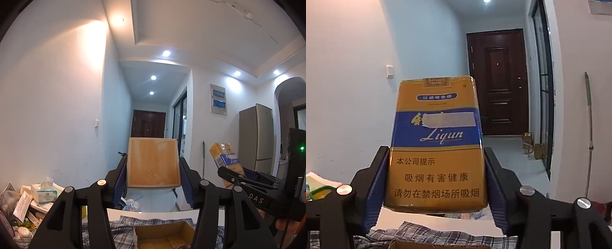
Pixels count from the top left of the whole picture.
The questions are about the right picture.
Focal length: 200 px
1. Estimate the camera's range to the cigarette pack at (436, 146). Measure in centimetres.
Roughly 10.9 cm
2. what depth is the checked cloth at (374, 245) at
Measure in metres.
Roughly 0.440 m
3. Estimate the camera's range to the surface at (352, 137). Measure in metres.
Roughly 1.054 m
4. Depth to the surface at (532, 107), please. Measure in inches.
Roughly 147.5 in
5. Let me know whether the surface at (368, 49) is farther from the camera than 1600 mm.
Nope
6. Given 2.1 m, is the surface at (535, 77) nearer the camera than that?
Nope
